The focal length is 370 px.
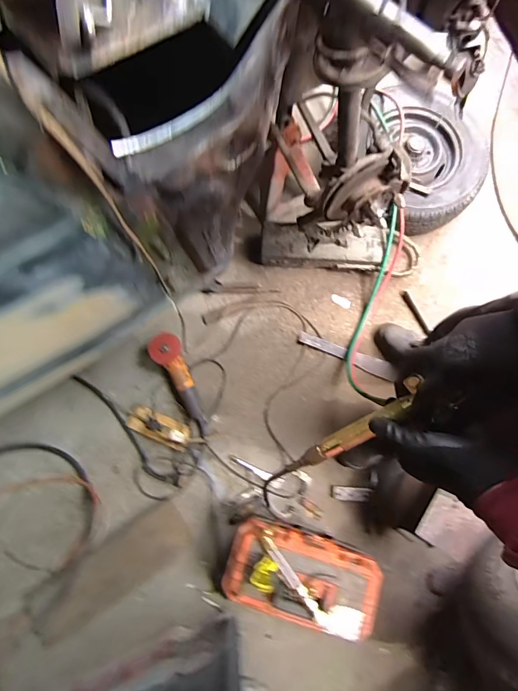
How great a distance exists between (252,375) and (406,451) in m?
0.86

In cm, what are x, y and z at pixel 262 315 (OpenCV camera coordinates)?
(1.4, -10.4, 128.1)

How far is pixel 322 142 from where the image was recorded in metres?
0.96

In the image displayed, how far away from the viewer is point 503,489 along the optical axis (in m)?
0.35

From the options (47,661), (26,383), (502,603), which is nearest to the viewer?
(26,383)

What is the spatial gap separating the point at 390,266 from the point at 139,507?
46.87 inches

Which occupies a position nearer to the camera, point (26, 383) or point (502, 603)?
point (26, 383)

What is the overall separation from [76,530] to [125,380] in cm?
52.3

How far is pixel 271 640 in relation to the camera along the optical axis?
3.559 feet

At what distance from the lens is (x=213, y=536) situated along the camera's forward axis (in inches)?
44.36

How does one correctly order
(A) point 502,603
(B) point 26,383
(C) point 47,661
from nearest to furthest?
(B) point 26,383 → (A) point 502,603 → (C) point 47,661

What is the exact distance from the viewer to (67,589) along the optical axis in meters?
1.13

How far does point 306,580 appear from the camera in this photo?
0.92m

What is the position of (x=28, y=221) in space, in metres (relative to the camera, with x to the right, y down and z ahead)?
(-0.200, -0.108, 0.318)

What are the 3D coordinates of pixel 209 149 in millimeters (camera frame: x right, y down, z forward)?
(-60, -238, 445)

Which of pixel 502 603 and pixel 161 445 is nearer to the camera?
pixel 502 603

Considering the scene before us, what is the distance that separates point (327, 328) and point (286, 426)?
1.196 feet

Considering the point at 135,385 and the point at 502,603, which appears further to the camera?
the point at 135,385

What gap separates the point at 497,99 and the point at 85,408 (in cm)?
194.5

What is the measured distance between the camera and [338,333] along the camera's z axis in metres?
1.27

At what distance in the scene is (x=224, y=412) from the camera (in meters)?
1.22

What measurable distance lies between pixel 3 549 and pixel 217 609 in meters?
0.69

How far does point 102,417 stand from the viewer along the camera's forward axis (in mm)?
1166
